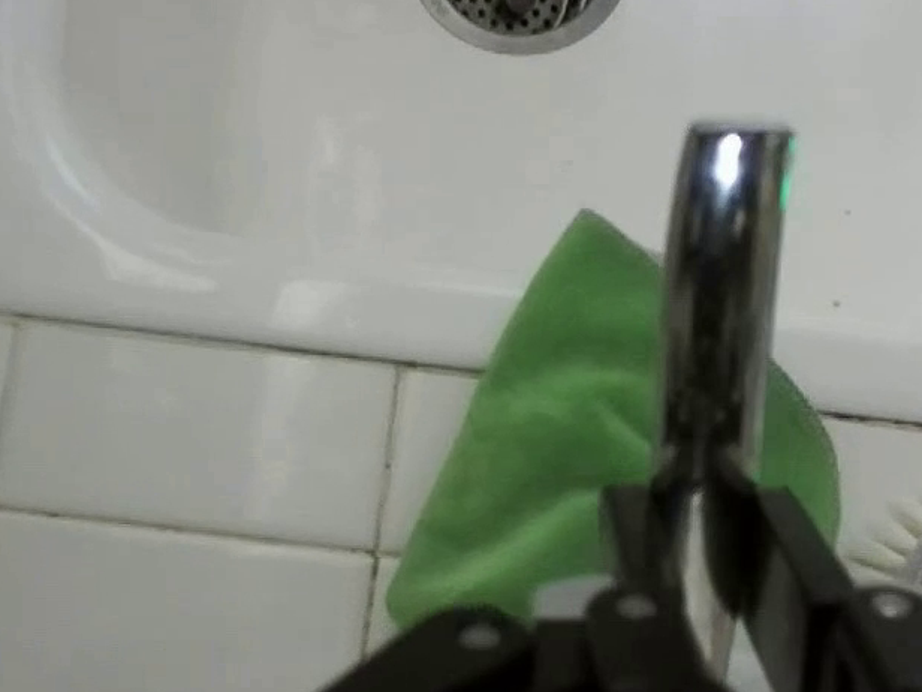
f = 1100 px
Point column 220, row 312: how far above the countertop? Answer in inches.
0.0 inches
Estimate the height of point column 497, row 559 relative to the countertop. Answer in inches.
0.9 inches
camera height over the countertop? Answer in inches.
12.5 inches
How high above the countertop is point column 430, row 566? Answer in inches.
0.6 inches
